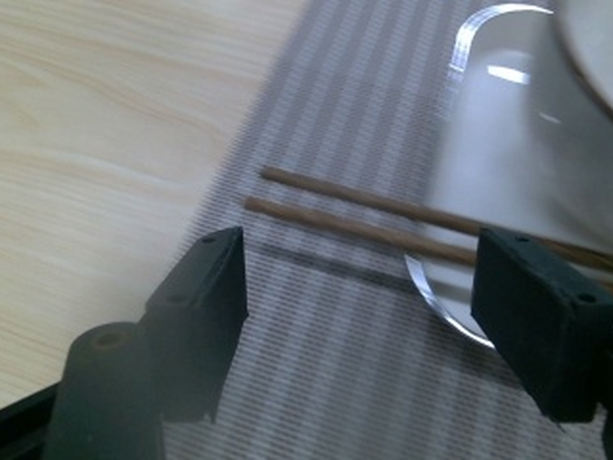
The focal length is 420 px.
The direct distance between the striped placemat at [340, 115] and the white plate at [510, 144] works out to 7.2 centimeters.
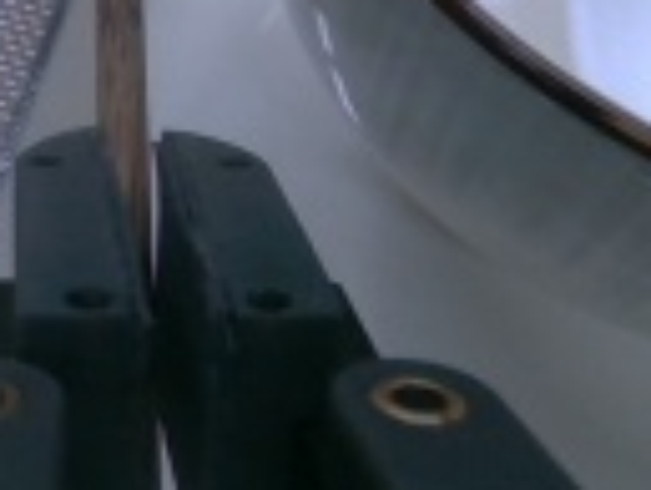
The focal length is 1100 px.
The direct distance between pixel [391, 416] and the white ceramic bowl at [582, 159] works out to 2.9 centimeters.
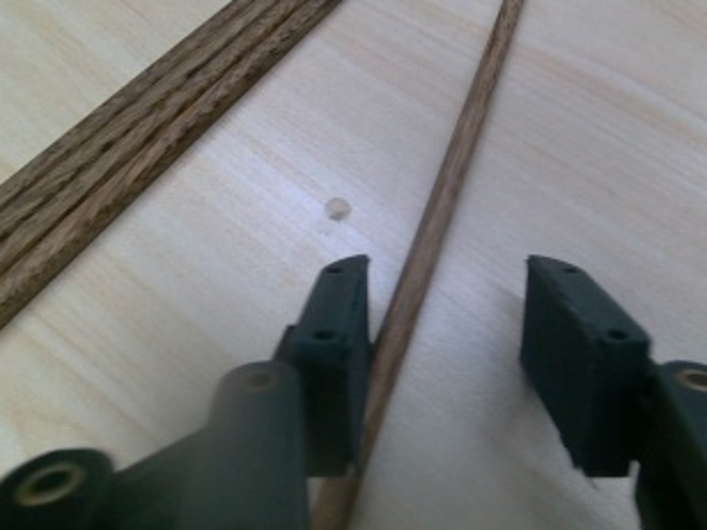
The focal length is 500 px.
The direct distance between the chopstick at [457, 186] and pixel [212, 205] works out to 6.2 centimeters.
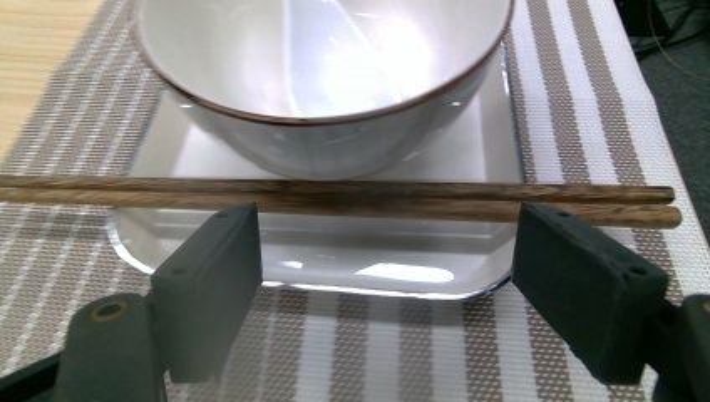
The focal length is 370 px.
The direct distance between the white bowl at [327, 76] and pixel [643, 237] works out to 14.0 centimeters.
